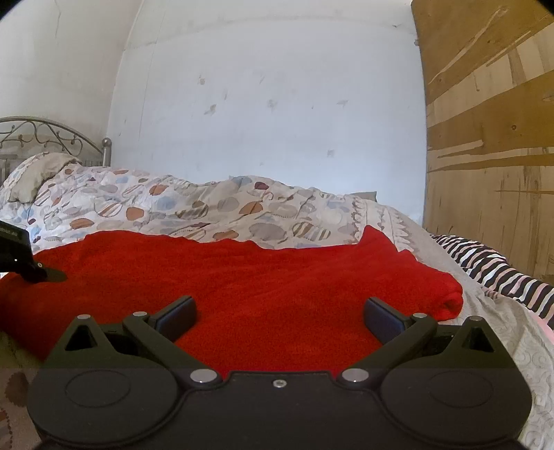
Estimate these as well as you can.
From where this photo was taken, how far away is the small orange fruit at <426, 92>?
Not found.
Locate a white wall and estimate the distance from the camera (inches).
<277, 104>, 56in
How far is the black-and-white striped cloth from me, looking through this camera?
15in.
Out of the spot at pixel <167, 182> and the spot at pixel <192, 428>, which is closer in?
The spot at pixel <192, 428>.
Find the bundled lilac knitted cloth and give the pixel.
Not found.
How far into the scene is the spot at pixel <330, 22>, counting from the camera?
50in.
Locate a patterned duvet with one point.
<166, 208>
